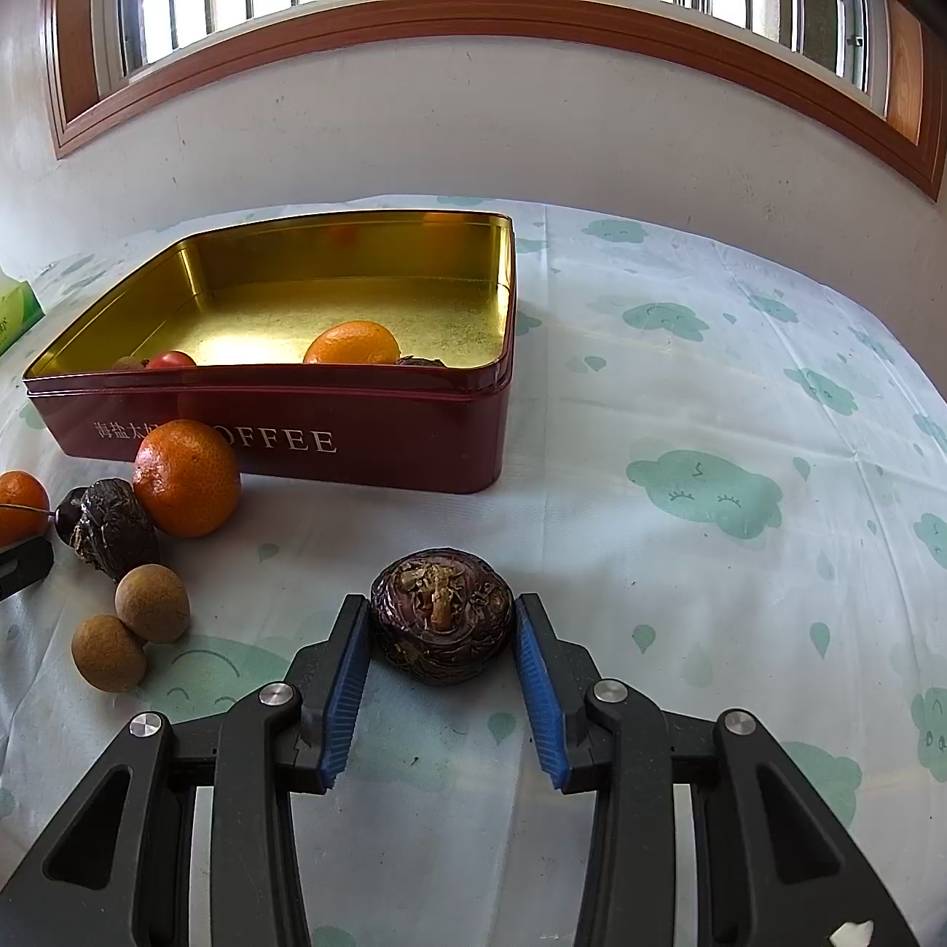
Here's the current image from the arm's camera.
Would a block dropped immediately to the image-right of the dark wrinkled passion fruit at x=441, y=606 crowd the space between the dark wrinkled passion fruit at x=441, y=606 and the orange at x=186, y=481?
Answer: no
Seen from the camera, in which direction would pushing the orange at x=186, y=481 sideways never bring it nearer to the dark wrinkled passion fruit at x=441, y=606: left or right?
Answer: left
